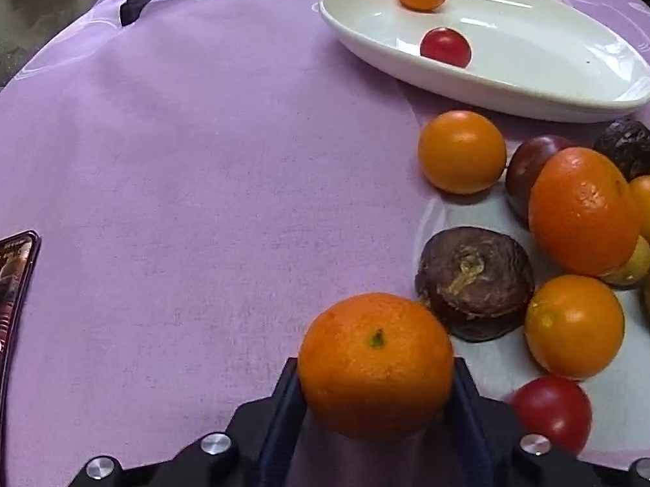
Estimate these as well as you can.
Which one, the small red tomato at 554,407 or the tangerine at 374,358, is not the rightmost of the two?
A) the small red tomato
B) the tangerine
B) the tangerine

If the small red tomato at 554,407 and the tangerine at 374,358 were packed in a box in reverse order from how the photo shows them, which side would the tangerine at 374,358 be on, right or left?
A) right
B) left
A) right

